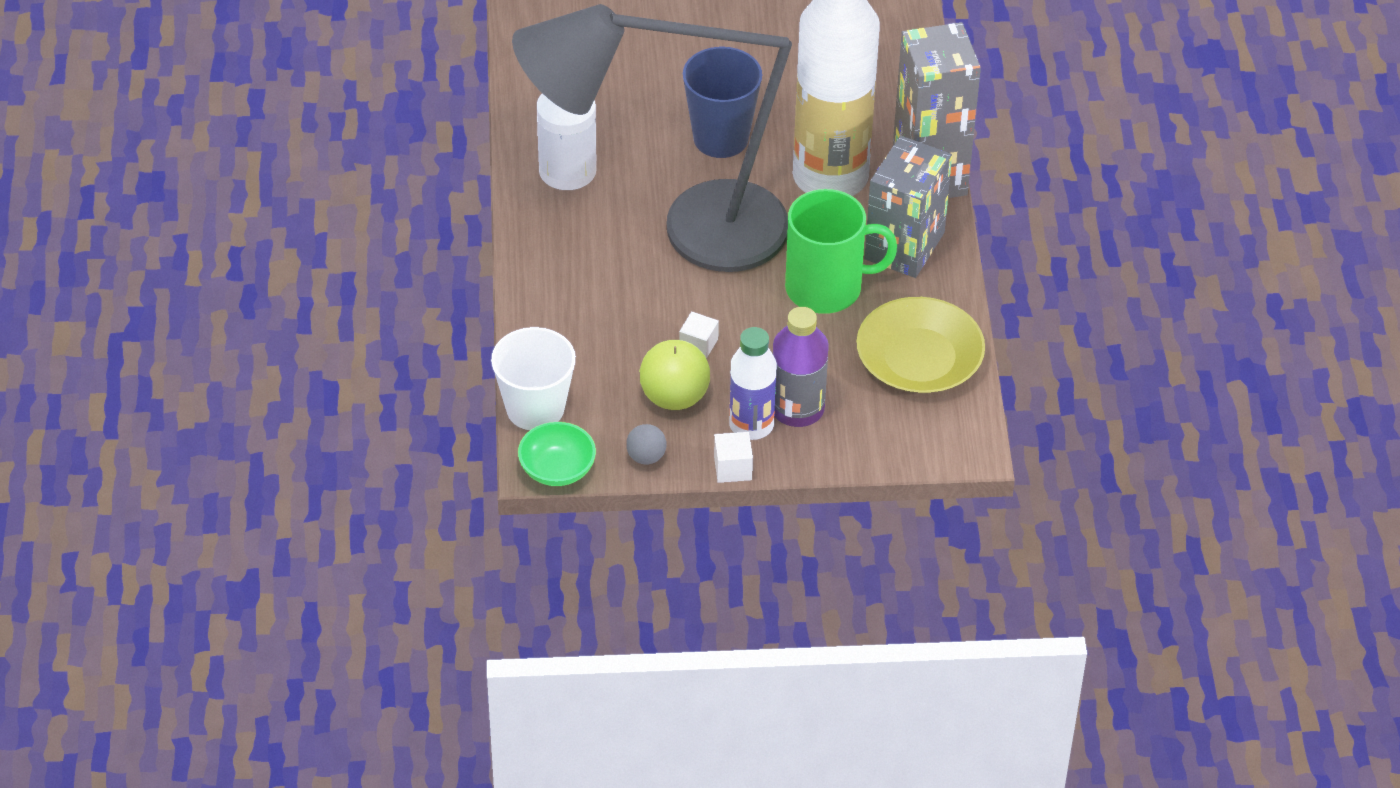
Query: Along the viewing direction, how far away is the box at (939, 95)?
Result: I'd estimate 369 centimetres.
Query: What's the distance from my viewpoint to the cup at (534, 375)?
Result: It's roughly 361 centimetres from the lens.
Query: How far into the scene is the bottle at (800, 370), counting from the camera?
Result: 352 centimetres from the camera.
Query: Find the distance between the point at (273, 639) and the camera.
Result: Approximately 455 centimetres.
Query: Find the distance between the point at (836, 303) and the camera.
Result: 369 centimetres or so.
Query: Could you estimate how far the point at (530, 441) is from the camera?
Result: The depth is 355 centimetres.
